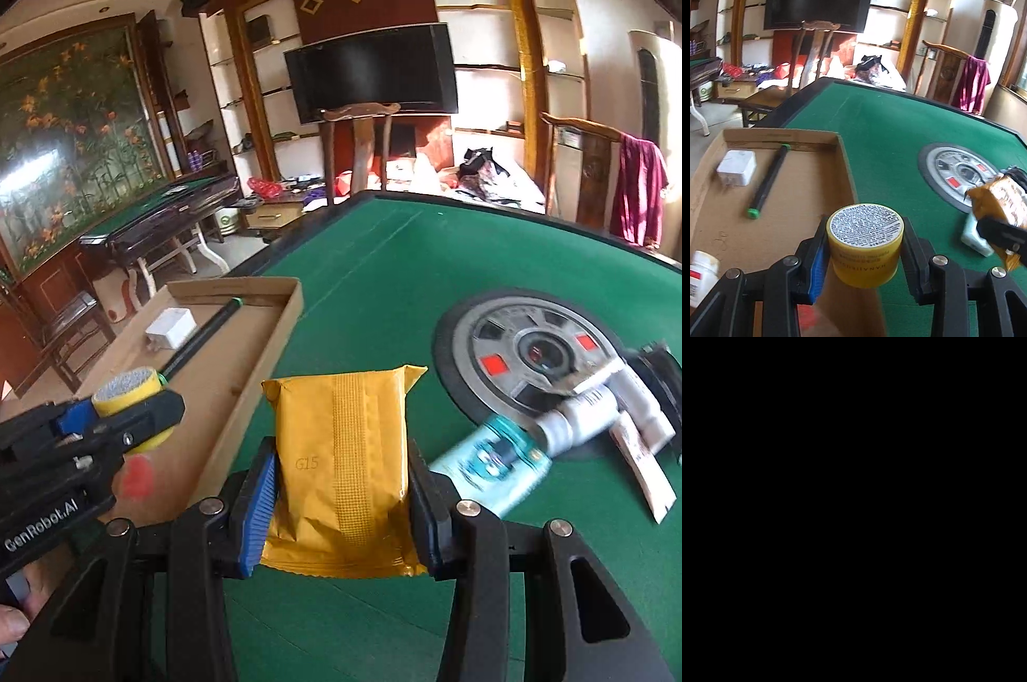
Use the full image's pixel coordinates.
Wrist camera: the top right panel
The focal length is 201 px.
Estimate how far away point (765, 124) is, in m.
0.379
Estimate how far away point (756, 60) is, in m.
2.065
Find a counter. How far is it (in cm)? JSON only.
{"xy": [899, 121], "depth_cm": 49.6}
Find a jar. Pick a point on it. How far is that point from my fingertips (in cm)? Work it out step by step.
Where the fingertips would meet: at (865, 222), depth ≈ 13.1 cm
Jar: at (865, 241), depth ≈ 9.0 cm
Forward = object depth - fingertip depth = 9.0 - 13.1 = -4.1 cm
Right of the fingertips ≈ 0.0 cm
Down from the fingertips ≈ -0.2 cm
Distance = √(forward² + right² + down²) = √((-4.1)² + 0.0² + (-0.2)²) = 4.1 cm
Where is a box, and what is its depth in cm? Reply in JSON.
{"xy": [831, 173], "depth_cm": 29.1}
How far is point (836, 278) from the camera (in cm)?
17.6
